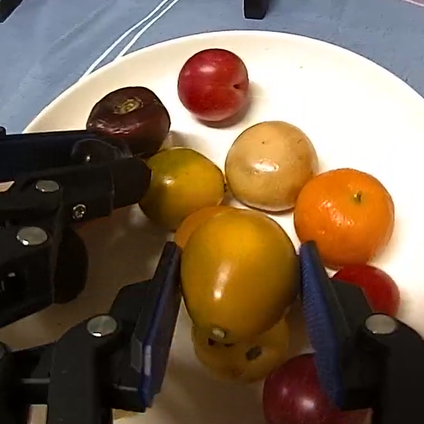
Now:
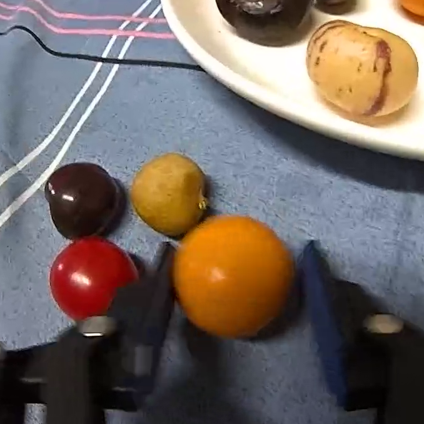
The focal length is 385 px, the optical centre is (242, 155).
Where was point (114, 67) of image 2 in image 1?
out of view
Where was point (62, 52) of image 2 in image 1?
out of view
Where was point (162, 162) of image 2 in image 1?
out of view
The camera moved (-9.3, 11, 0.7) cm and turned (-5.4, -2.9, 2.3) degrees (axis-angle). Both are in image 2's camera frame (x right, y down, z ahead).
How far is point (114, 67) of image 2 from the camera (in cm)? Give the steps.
Match in image 1: out of view, so can't triangulate
Depth by eye ≈ 19.5 cm
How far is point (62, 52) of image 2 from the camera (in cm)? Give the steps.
Match in image 1: out of view, so can't triangulate
Depth by eye ≈ 21.4 cm
